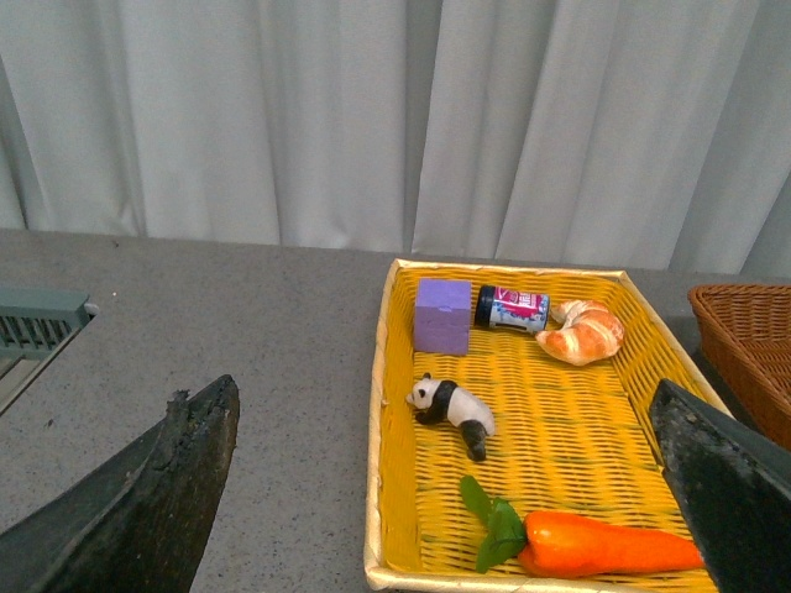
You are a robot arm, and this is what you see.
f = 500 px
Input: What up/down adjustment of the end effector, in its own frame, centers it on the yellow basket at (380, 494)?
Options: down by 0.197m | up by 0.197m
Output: down by 0.197m
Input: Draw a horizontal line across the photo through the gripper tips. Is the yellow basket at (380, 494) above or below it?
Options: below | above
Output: below
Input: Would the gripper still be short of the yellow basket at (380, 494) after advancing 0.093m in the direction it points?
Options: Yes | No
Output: Yes
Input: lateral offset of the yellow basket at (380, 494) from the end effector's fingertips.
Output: left by 0.020m
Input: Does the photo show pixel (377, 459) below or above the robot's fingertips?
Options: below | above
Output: below
